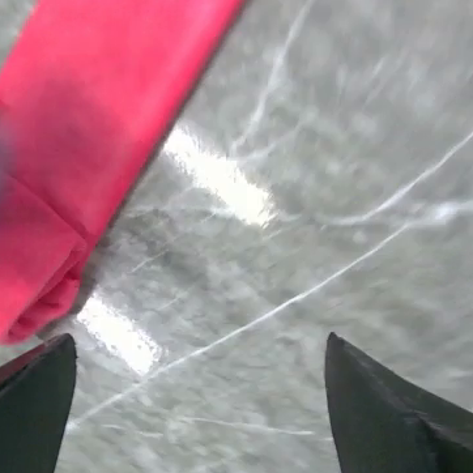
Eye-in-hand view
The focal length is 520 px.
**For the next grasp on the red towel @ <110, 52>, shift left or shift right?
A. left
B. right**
A. left

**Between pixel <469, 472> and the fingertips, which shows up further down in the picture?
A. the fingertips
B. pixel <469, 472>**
B. pixel <469, 472>

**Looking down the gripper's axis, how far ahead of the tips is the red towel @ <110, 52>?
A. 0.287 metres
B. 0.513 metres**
A. 0.287 metres

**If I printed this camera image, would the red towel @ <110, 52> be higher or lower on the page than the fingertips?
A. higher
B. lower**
A. higher

